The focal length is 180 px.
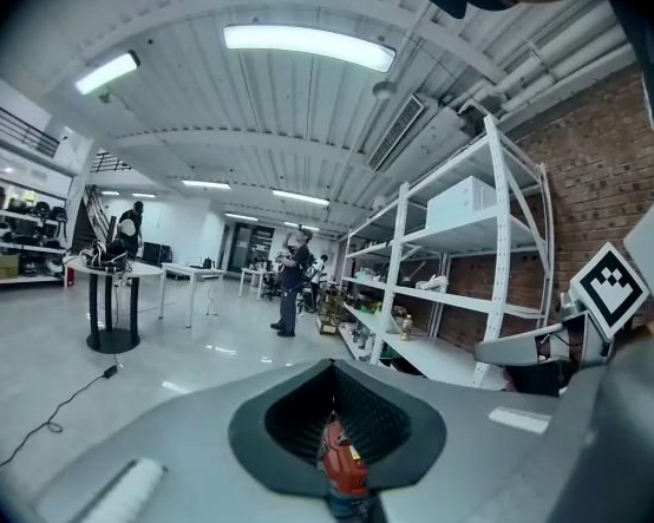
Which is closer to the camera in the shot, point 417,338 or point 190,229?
point 417,338

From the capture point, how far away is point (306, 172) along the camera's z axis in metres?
3.395

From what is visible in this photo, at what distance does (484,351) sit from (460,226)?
0.926 meters

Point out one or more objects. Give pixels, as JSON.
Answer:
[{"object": "red vacuum", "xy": [342, 466]}]

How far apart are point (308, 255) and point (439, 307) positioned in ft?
5.631

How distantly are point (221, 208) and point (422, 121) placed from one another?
16.898 ft

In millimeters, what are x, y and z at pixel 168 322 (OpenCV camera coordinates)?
(-2088, 765, 1824)

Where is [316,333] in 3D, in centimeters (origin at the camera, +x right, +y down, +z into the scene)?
(-17.1, 119.1, 281.3)

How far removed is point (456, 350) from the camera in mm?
1127

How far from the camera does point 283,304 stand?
2.454m

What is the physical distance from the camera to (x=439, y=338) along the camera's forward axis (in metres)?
1.436

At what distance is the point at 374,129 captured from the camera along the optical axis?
6.544 ft

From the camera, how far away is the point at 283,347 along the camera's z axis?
2.060m

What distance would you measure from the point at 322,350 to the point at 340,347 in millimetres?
314

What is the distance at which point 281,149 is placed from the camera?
2.363 metres

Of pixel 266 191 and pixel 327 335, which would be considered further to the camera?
pixel 266 191

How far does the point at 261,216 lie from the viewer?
492.5 cm

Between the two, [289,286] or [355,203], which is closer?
[289,286]
